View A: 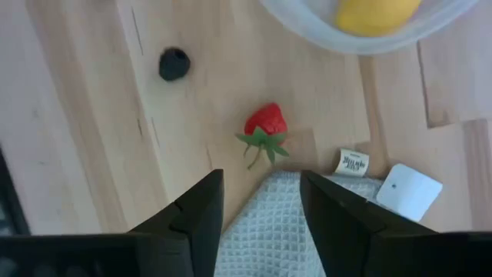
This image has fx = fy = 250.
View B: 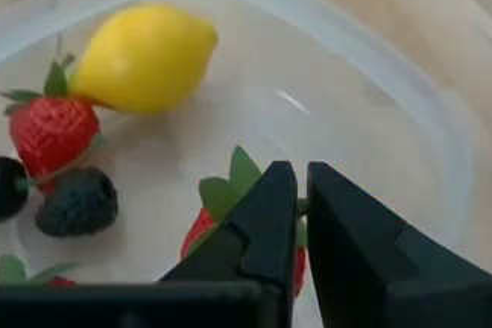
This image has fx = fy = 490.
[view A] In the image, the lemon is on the right.
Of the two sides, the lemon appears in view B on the left.
